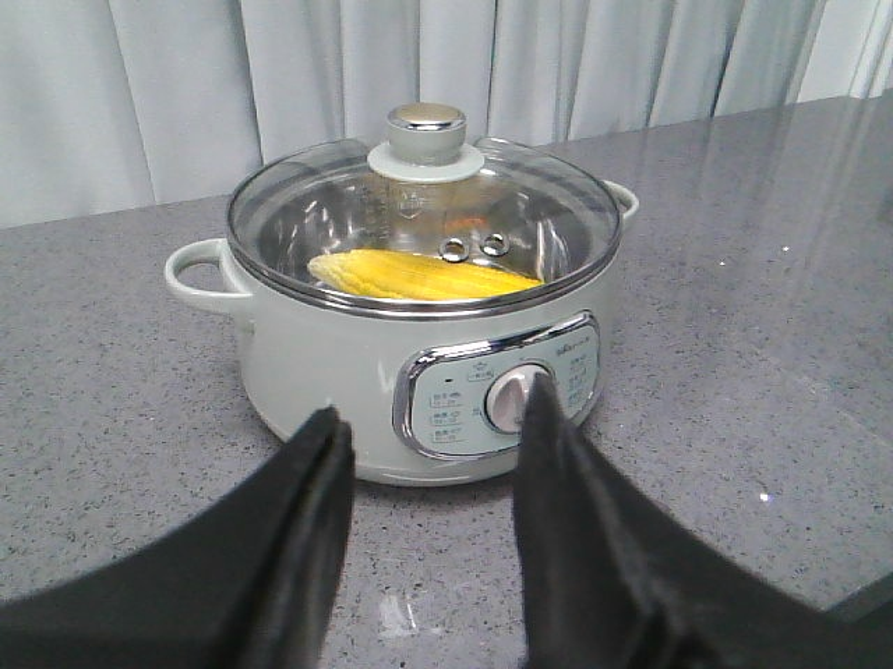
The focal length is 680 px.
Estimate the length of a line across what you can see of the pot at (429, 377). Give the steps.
Real size ≈ 24.1 cm
Edges: (229, 210), (602, 384)
Size in the image = √((602 − 229)² + (384 − 210)²) = 412 px
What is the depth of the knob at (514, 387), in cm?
34.9
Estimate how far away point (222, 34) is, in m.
0.679
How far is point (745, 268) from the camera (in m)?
0.640
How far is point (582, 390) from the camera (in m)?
0.383
